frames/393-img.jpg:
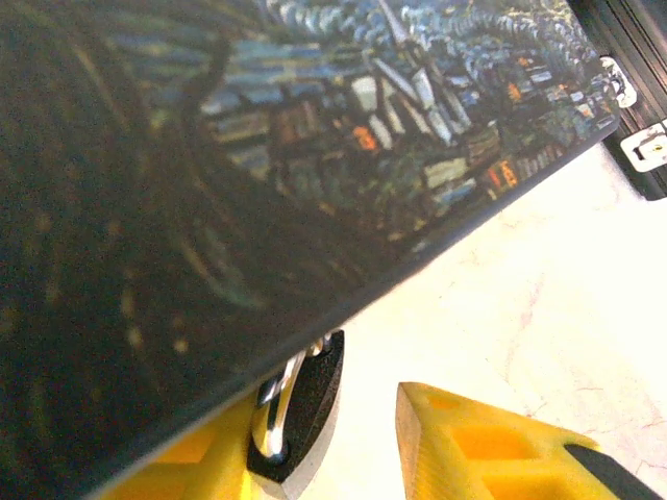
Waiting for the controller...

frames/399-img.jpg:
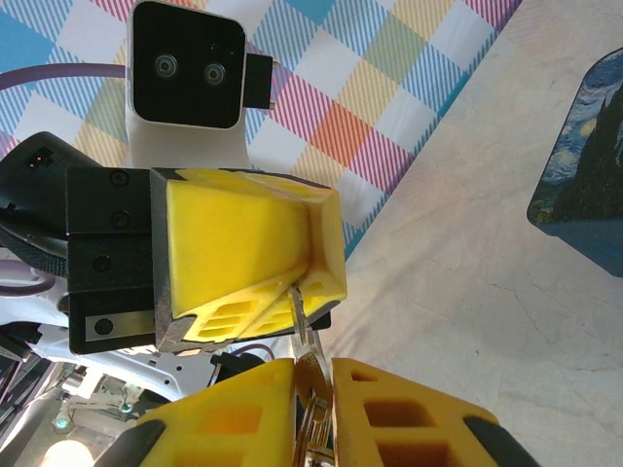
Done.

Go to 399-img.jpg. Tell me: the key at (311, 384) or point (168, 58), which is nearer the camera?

The key at (311, 384) is the nearer one.

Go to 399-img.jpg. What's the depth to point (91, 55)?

Maybe 0.619 metres.

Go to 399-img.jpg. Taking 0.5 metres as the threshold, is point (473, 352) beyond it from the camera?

no

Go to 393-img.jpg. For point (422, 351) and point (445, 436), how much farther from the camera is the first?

Approximately 0.068 metres.

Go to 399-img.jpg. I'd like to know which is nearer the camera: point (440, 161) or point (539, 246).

Closer: point (539, 246)

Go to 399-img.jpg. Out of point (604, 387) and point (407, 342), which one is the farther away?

That's point (407, 342).

